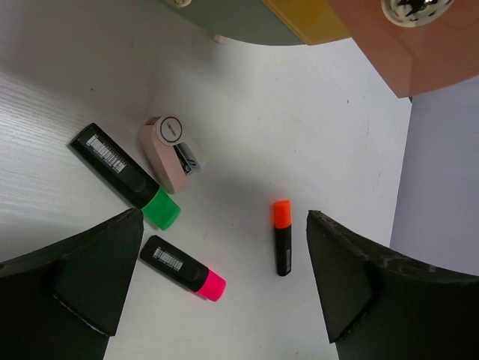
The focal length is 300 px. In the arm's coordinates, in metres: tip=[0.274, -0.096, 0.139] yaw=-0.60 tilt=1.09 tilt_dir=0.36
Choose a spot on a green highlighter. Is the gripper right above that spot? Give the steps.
Green highlighter: pixel (92, 144)
Spot straight below the gripper: (110, 196)
Error right in the image ≈ -0.018 m
Error up in the image ≈ 0.041 m
Image right, in the arm's axes = (cos(yaw), sin(yaw)) = (cos(-0.60), sin(-0.60)) = (0.825, -0.565)
Image up, in the arm's axes = (-sin(yaw), cos(yaw)) = (0.565, 0.825)
Move = error right × image right + error up × image up = -0.018 × (0.825, -0.565) + 0.041 × (0.565, 0.825) = (0.008, 0.044) m
New position = tip + move = (0.274, -0.096) + (0.008, 0.044) = (0.282, -0.052) m
Length of the move = √(0.008² + 0.044²) = 0.045 m
Lined up (within 0.02 m)? 0.045 ≥ 0.02, so no
